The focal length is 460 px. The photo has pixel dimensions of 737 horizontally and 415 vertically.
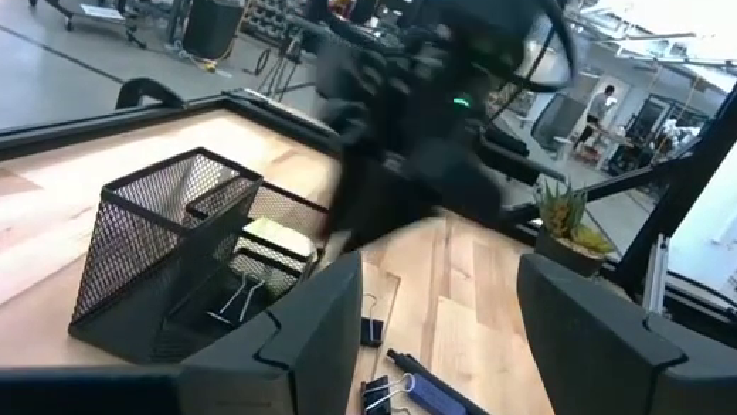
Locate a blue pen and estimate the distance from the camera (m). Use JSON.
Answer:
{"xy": [431, 390], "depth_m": 0.331}

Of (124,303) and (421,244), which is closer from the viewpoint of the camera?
(124,303)

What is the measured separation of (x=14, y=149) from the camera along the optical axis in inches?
17.08

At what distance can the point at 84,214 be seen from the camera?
390 millimetres

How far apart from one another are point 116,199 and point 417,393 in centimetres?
22.6

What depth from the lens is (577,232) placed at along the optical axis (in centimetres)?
71.9

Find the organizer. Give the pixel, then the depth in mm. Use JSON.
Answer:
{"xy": [176, 252], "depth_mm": 272}

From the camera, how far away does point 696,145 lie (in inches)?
26.42

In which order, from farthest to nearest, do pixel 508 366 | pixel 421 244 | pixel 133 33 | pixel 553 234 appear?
pixel 133 33, pixel 553 234, pixel 421 244, pixel 508 366

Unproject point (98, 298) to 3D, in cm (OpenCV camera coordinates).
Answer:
(-15.2, 5.1, 27.1)

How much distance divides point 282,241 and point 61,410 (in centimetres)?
37.5

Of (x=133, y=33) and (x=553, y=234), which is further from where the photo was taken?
(x=133, y=33)

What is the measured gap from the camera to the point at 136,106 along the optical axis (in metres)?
0.66

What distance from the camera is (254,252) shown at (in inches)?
15.04

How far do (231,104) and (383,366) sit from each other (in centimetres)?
63.4

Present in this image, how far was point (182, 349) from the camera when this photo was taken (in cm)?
27.2

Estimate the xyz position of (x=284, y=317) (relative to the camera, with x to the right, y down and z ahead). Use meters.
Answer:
(-0.013, 0.017, 0.073)

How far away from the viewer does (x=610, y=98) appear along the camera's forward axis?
12.667ft
